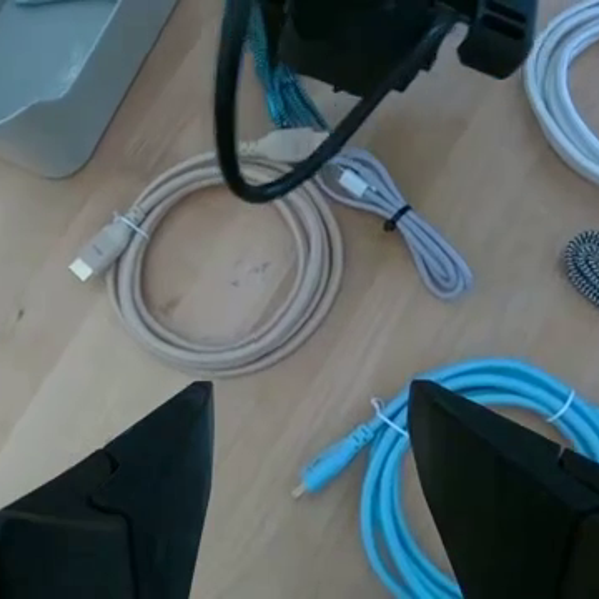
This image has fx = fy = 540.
I want to point straight at the grey bin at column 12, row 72. In my camera view, up or down? up
If we only count the gripper's forward direction, how far is the grey bin from the fingertips (cm)? 32.3
Side of the grey bin with respect to the end effector: left or right? left
